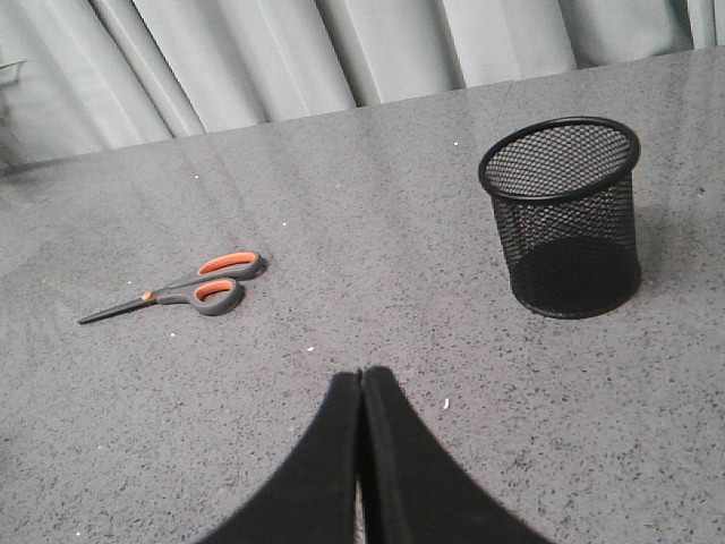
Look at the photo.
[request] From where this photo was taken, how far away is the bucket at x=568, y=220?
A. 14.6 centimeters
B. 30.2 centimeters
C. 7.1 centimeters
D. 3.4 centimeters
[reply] B. 30.2 centimeters
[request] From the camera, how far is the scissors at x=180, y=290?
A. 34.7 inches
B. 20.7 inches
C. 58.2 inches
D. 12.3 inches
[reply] B. 20.7 inches
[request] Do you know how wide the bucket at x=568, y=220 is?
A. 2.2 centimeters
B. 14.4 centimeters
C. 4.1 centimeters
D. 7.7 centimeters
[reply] D. 7.7 centimeters
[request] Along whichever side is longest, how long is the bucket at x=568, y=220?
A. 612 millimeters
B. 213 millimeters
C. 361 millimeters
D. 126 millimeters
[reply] D. 126 millimeters
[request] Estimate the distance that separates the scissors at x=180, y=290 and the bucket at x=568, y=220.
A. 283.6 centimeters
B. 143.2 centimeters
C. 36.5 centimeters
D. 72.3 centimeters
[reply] C. 36.5 centimeters
